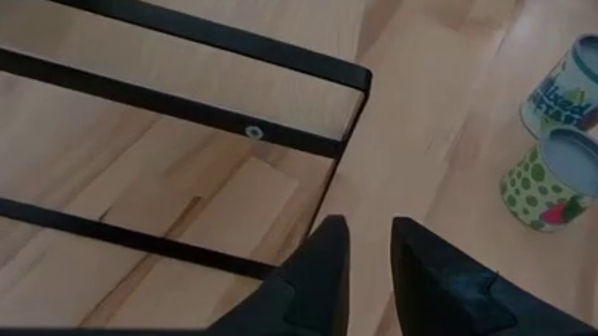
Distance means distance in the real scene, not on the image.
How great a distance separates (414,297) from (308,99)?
0.12 meters

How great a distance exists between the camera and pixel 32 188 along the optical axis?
1.035ft

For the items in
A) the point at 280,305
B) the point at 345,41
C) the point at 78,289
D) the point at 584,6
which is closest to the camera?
the point at 280,305

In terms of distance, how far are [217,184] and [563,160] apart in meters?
0.26

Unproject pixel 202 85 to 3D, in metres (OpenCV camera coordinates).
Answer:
(-0.038, -0.033, 0.192)

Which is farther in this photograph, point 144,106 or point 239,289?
point 239,289

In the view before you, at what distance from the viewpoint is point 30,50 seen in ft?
0.61

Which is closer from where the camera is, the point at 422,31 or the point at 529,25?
the point at 422,31

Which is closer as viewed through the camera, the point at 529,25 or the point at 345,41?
the point at 345,41

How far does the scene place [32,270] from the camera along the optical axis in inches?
11.31

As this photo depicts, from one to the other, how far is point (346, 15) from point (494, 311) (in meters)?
0.20

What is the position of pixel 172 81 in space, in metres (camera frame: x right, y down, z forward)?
(-0.049, -0.034, 0.190)

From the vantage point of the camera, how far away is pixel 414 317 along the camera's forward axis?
0.285 feet

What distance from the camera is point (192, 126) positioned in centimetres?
36.4

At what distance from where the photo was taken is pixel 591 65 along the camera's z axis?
0.38 meters

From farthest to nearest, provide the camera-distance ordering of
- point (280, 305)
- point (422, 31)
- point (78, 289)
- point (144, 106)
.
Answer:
point (422, 31), point (78, 289), point (144, 106), point (280, 305)

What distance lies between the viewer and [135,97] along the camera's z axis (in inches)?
7.51

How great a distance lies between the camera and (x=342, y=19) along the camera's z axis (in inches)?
9.13

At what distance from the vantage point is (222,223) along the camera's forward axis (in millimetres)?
325

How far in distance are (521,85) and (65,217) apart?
1.391ft

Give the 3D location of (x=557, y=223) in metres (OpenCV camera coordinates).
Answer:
(0.202, 0.044, 0.356)

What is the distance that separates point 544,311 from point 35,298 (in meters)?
0.29

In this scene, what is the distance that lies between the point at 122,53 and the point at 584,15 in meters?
0.60
